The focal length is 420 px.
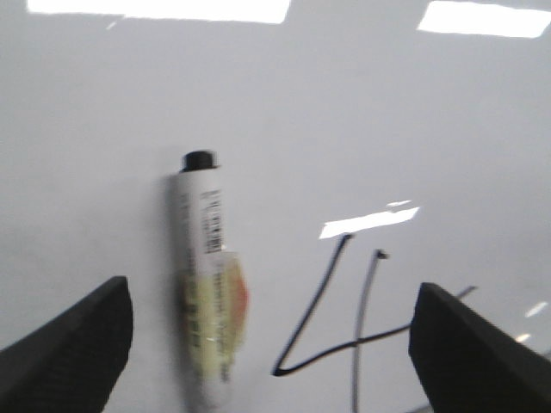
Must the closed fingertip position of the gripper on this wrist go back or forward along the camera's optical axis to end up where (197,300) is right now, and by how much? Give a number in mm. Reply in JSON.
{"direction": "forward", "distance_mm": 66}

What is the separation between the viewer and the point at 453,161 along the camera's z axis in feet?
0.919

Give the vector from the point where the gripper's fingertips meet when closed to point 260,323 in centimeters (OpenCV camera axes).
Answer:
(-0.8, 3.7, 10.5)

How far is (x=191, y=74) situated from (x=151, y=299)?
0.105 meters

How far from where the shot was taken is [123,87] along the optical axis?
0.598 feet

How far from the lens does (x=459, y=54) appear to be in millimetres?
275

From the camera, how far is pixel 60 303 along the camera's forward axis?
178 mm

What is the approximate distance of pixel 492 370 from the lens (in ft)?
0.261

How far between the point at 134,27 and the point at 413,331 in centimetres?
15.9

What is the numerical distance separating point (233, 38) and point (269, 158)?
0.199 feet

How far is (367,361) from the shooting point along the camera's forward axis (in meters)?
0.255

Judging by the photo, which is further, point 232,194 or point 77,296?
point 232,194

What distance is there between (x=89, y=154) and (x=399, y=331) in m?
0.206

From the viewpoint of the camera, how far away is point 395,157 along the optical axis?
0.257 meters

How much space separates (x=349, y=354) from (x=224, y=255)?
0.331ft

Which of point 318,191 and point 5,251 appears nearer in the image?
point 5,251

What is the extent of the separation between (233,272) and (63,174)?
0.086 m

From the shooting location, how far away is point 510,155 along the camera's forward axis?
307 millimetres

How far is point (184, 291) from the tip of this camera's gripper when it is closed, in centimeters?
8.8

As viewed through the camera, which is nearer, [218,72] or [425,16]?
[218,72]

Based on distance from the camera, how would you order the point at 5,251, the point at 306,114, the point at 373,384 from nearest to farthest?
the point at 5,251 < the point at 306,114 < the point at 373,384

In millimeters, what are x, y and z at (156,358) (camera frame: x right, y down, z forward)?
(-55, 78, 198)

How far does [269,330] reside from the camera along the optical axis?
0.224 meters

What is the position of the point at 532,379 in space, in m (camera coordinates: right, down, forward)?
(0.043, 0.032, 0.072)

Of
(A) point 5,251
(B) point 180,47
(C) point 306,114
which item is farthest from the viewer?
(C) point 306,114

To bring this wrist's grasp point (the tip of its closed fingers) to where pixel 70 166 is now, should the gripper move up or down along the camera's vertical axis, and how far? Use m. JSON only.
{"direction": "up", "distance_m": 0.042}

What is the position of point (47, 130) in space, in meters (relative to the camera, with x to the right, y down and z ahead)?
(-0.091, -0.024, 0.171)
